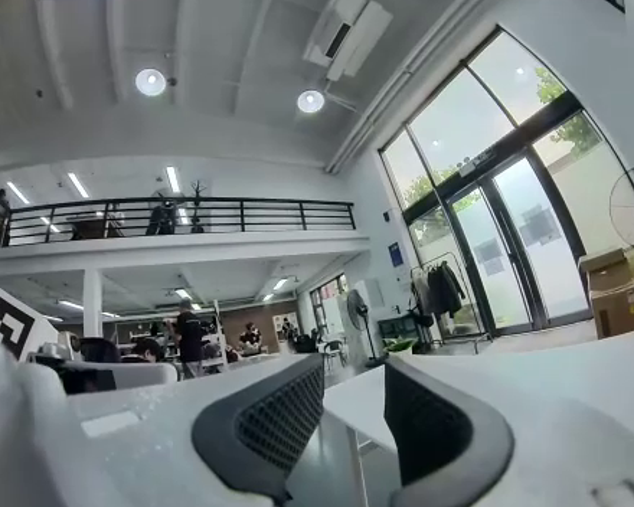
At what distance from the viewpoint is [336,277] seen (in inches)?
250.03

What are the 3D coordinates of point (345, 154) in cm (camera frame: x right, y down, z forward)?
(63.0, -238.2, 494.7)

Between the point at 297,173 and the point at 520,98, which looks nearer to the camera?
the point at 520,98

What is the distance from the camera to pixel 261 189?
461.5cm

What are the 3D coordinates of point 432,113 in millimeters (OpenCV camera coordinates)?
(2061, -2629, 3239)

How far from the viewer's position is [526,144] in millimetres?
1884

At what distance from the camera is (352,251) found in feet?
15.32

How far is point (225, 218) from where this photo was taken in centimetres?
411.5

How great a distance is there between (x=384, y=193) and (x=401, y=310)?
2405 millimetres

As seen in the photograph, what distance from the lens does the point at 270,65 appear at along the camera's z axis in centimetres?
363.1

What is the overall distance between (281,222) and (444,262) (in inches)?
125.00

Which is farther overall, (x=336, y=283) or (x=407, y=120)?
(x=336, y=283)

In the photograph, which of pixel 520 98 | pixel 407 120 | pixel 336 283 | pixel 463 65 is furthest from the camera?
pixel 336 283

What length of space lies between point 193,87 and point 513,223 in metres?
6.51

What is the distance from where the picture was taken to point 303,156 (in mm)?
5246

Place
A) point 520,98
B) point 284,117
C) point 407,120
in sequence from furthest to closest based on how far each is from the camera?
1. point 284,117
2. point 407,120
3. point 520,98

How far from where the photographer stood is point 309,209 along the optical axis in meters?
4.72

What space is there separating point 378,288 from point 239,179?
380.5 cm

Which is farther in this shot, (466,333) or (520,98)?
(466,333)

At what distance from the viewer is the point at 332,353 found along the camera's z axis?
540.3 cm

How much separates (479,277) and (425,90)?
3.47 metres

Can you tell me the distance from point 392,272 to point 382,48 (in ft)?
15.05

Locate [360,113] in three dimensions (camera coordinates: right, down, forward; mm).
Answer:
(876, -3073, 4192)
